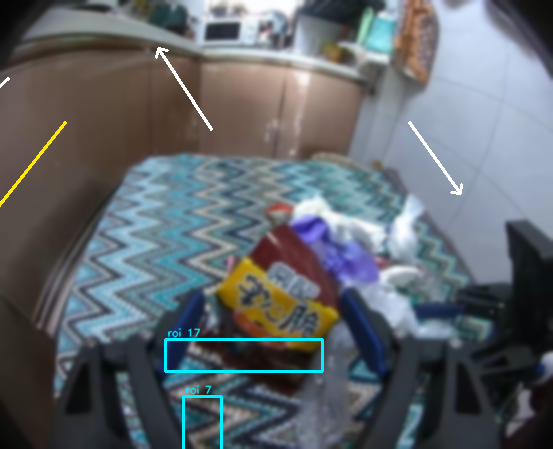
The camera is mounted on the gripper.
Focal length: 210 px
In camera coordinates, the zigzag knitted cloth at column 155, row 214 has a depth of 25cm.
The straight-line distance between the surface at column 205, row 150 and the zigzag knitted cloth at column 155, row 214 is 104cm.
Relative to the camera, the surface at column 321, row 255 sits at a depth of 16cm.
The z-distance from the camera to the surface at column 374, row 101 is 87cm.
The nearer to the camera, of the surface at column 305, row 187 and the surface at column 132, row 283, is the surface at column 132, row 283.
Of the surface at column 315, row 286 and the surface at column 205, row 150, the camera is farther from the surface at column 205, row 150.
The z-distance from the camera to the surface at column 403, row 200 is 39cm.
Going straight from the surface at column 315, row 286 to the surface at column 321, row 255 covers 6cm.
